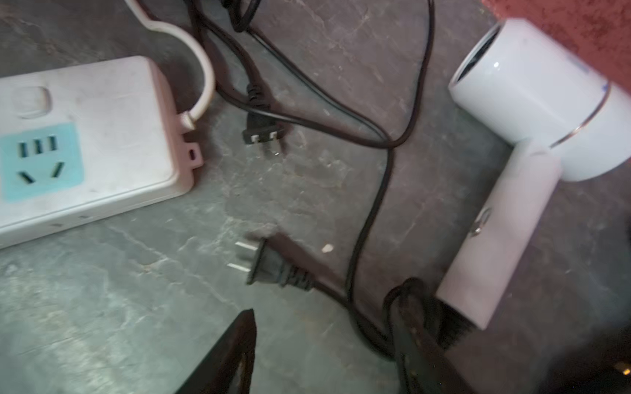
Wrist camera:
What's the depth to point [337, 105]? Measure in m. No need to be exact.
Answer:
0.19m
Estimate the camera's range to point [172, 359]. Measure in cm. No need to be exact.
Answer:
15cm
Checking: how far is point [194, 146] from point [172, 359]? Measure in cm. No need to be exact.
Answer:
12cm
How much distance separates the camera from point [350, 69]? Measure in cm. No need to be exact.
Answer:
21cm
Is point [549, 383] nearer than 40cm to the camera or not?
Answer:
Yes
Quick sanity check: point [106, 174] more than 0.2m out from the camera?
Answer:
No
